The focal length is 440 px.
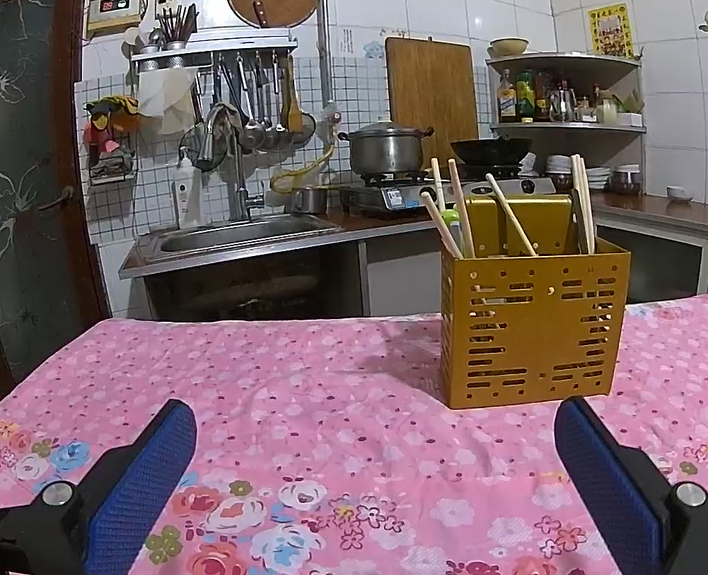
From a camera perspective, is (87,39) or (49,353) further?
(49,353)

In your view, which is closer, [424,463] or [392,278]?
[424,463]

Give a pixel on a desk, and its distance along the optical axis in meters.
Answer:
(301, 396), 0.380 meters

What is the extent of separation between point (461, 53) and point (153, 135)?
133.9 cm

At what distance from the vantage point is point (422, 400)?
1.178ft

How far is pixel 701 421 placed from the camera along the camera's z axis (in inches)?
10.46

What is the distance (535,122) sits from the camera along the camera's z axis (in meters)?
1.704

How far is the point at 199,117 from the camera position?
137.3 cm

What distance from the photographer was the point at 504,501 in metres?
0.240

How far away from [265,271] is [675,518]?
113.0 cm

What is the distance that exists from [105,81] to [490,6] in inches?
68.59

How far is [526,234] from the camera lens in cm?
37.5

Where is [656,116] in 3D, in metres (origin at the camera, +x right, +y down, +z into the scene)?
(1.357, -0.771, 1.509)

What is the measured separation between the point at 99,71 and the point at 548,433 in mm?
1664

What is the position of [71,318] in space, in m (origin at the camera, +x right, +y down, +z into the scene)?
(-1.093, 0.123, 1.432)

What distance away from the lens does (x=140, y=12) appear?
119.6 centimetres

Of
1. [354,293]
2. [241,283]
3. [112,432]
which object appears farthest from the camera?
[354,293]

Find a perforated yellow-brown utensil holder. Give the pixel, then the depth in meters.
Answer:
(535, 325), 0.322 meters

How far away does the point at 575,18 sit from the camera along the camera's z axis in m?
1.744
